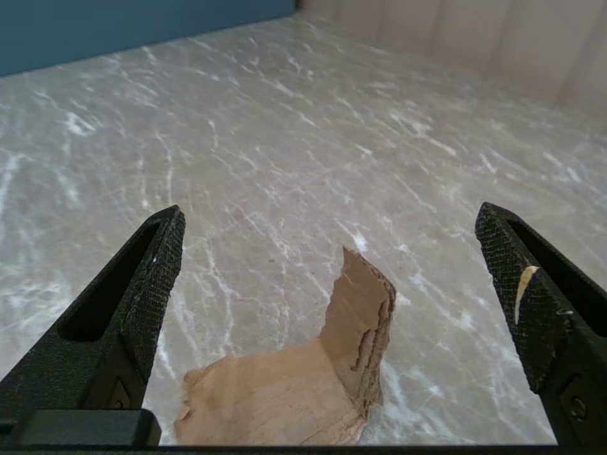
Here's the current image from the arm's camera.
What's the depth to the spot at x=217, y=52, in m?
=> 0.434 metres from the camera.
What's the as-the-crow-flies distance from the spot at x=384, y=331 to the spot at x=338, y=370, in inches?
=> I'd say 1.7 inches.
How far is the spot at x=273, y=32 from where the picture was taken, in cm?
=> Depth: 49.4 centimetres.
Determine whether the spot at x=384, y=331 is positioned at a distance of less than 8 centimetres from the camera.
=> No
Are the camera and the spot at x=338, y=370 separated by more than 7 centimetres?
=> Yes
